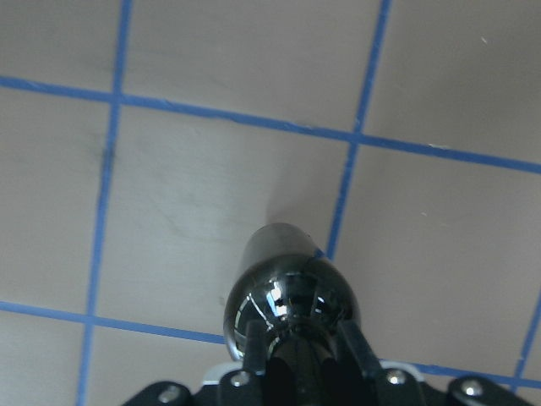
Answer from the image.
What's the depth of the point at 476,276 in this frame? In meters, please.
About 0.410 m.
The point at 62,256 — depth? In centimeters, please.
About 40.5 cm.
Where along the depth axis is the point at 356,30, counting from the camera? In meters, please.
About 0.364 m.
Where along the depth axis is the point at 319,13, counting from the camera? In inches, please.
About 14.2 in.
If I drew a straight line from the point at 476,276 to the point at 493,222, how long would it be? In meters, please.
About 0.060 m.
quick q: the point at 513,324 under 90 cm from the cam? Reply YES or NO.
YES.
